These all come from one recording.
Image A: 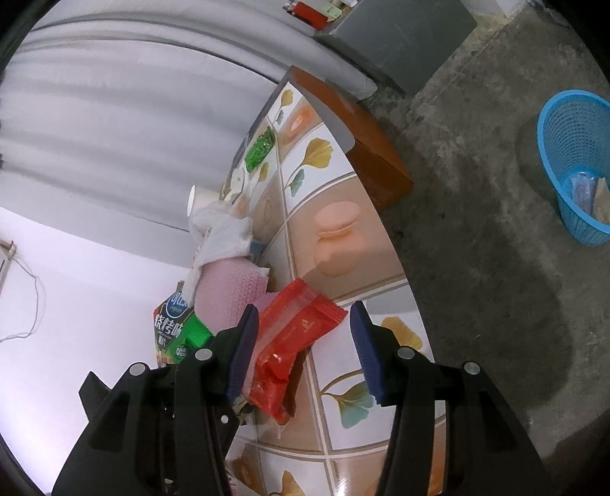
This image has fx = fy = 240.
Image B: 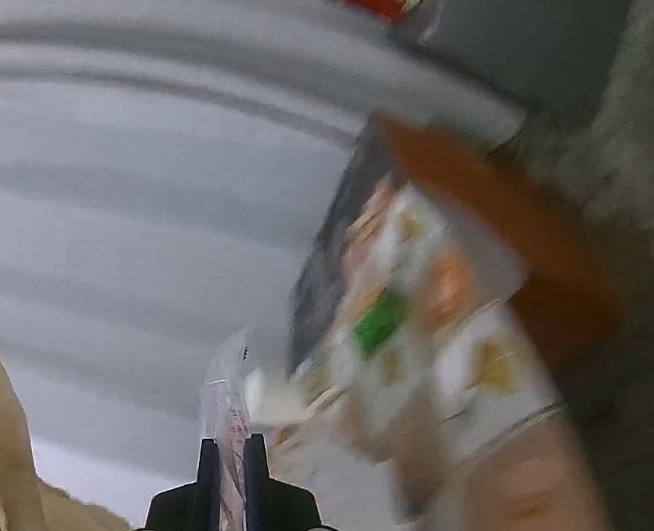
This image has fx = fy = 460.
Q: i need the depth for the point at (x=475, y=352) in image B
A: The distance between the lens and the point at (x=475, y=352) in image B is 30.6 centimeters.
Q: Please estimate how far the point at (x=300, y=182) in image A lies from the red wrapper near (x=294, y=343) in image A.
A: The point at (x=300, y=182) in image A and the red wrapper near (x=294, y=343) in image A are 15.0 centimeters apart.
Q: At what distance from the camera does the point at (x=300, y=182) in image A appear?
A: The point at (x=300, y=182) in image A lies at roughly 22.4 centimeters from the camera.
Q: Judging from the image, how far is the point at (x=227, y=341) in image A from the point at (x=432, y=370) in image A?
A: Straight-line distance, the point at (x=227, y=341) in image A to the point at (x=432, y=370) in image A: 7.6 centimeters.
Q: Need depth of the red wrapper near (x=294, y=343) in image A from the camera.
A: Seen from the camera, the red wrapper near (x=294, y=343) in image A lies at a depth of 14.4 centimeters.
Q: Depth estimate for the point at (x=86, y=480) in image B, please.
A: The distance from the camera to the point at (x=86, y=480) in image B is 130.6 centimeters.
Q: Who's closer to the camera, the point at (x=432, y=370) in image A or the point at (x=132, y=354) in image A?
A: Comparing the point at (x=432, y=370) in image A with the point at (x=132, y=354) in image A, the nearer to the camera is the point at (x=432, y=370) in image A.
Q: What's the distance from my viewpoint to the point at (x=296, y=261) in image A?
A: Measured from the camera, the point at (x=296, y=261) in image A is 19.0 centimeters away.
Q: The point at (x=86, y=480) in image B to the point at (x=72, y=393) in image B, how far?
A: A string stretched from the point at (x=86, y=480) in image B to the point at (x=72, y=393) in image B would measure 32.6 centimeters.
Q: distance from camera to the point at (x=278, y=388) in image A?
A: The camera's distance to the point at (x=278, y=388) in image A comes out to 14.2 centimeters.
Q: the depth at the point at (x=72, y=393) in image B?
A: The point at (x=72, y=393) in image B appears at a camera distance of 140.1 centimeters.
